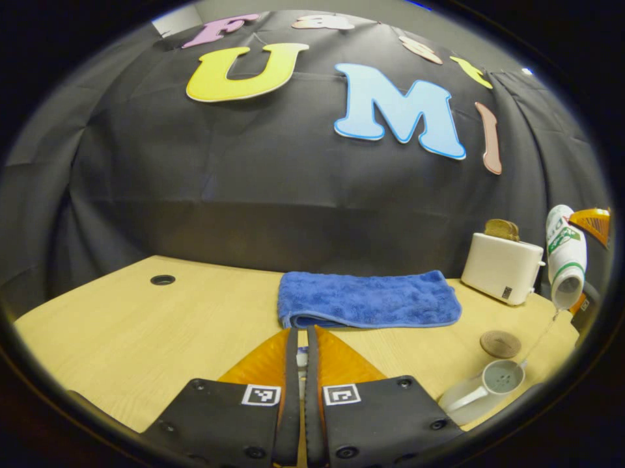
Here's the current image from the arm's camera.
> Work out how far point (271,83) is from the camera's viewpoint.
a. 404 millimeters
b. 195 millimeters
a
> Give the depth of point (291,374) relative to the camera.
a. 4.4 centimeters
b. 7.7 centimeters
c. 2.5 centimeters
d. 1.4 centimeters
b
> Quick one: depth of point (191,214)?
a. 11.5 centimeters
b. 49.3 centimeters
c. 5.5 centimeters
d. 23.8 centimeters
b
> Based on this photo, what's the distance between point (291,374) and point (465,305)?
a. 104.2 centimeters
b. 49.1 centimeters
b
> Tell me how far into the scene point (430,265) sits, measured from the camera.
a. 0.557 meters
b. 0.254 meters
a
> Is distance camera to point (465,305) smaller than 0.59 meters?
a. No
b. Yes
b
